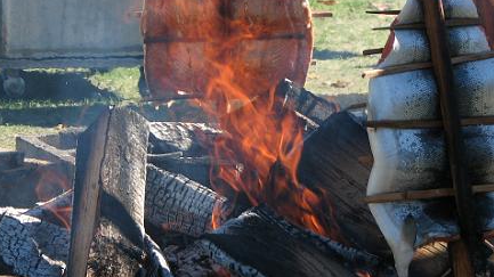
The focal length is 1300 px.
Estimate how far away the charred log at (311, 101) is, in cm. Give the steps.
Endpoints: (276, 89), (329, 117)
Actual size ≈ 28.0 cm
Size in the image = √((329 - 276)² + (117 - 89)²) = 60 px
Depth = focal length × actual size / size in the image = 1300 × 28.0 / 60 = 606.7 cm
